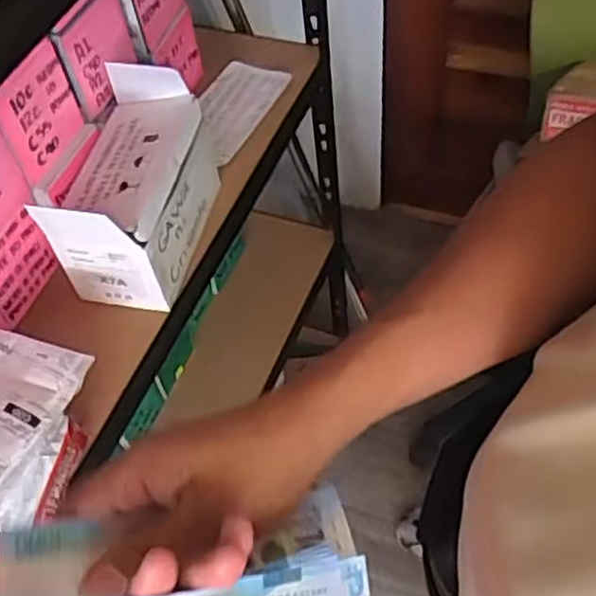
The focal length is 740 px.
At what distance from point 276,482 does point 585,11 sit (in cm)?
98.5

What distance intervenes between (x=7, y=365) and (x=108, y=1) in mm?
348

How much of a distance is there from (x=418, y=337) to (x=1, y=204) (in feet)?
1.366

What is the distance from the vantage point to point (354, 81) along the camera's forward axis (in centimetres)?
161.5

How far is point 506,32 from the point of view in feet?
4.451

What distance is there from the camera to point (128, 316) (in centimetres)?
70.7

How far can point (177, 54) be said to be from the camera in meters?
0.831

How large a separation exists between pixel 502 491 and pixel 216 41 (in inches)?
28.42

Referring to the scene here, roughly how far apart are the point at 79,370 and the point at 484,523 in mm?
346

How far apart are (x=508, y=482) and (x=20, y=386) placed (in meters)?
0.392

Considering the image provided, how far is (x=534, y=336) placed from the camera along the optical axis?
0.412 metres

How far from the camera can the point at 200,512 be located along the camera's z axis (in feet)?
1.073

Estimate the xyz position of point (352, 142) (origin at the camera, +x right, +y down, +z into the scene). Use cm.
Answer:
(12.5, -35.9, 171.6)

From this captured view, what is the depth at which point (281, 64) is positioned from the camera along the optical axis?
90.3 centimetres

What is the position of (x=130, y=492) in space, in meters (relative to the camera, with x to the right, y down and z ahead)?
(-0.076, 0.088, 0.335)

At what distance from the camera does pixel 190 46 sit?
2.775ft

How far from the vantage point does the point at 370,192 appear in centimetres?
181.8

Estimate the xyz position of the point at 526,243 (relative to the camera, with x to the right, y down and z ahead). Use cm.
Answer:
(12.3, -2.9, 39.9)
